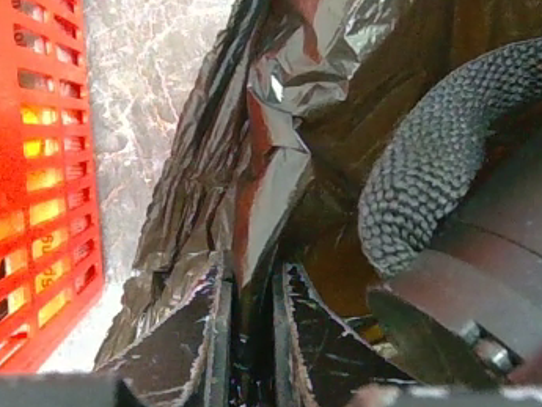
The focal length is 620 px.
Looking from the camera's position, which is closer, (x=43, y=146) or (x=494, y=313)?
(x=494, y=313)

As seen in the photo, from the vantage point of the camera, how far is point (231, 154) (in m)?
0.150

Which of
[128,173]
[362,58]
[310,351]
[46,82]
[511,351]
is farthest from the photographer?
[128,173]

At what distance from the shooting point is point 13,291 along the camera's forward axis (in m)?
0.240

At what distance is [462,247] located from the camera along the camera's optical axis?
8.7cm

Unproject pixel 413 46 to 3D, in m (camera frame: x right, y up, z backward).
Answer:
(0.031, 0.035, -0.135)

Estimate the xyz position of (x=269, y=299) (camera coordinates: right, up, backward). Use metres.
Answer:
(0.000, -0.017, -0.112)

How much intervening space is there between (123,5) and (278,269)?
0.278 meters

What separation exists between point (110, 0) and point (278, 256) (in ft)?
0.918

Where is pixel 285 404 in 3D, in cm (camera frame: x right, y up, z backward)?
(0.1, -1.3, -4.1)

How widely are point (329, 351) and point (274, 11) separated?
82 mm

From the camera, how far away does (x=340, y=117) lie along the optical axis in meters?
0.131

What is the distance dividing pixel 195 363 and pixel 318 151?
63 mm

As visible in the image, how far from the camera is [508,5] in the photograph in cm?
14.7

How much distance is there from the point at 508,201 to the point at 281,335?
0.038 meters

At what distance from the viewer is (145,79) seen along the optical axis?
1.180 feet

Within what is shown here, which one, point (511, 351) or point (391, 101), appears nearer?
point (511, 351)

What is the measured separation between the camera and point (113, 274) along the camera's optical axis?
372mm

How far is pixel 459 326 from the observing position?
74 millimetres

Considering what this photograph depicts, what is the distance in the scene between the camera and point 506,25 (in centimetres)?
15.0

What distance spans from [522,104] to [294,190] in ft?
0.169

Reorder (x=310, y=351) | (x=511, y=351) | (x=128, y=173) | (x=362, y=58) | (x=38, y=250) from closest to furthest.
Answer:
(x=511, y=351) < (x=310, y=351) < (x=362, y=58) < (x=38, y=250) < (x=128, y=173)

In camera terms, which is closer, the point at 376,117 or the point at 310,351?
the point at 310,351
